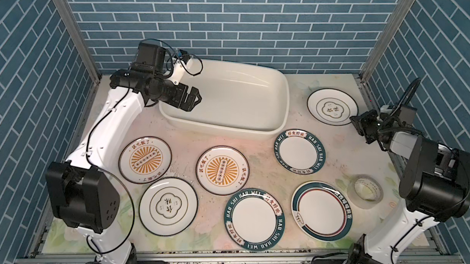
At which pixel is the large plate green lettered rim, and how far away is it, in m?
(254, 219), 0.843 m
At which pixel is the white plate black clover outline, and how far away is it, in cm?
(168, 206), 86.8 cm
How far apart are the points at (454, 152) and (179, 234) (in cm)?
69.3
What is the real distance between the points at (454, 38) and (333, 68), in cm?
48.8
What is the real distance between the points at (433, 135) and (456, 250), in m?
0.327
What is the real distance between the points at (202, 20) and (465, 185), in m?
0.879
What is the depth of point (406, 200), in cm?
53.5
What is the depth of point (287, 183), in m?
0.926
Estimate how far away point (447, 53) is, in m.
0.826
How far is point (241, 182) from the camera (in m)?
0.915
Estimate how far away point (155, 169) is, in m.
0.948
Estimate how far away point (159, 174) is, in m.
0.930
